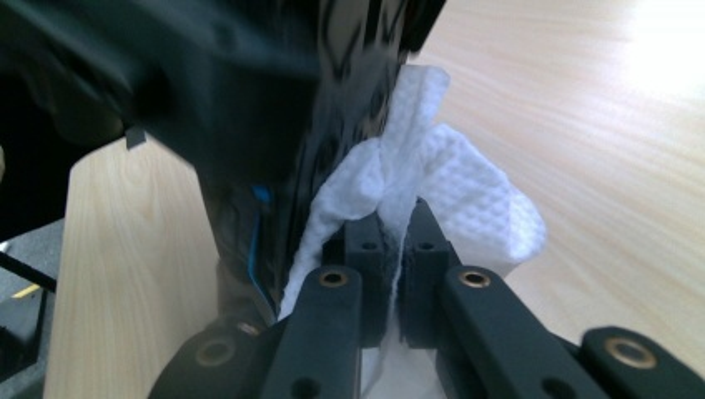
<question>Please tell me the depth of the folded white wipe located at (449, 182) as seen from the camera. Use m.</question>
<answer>About 0.099m from the camera.</answer>
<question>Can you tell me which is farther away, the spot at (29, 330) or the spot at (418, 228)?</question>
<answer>the spot at (29, 330)</answer>
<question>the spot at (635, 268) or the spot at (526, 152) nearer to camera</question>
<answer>Closer: the spot at (635, 268)</answer>
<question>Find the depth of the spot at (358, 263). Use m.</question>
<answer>Somewhere near 0.075m.</answer>
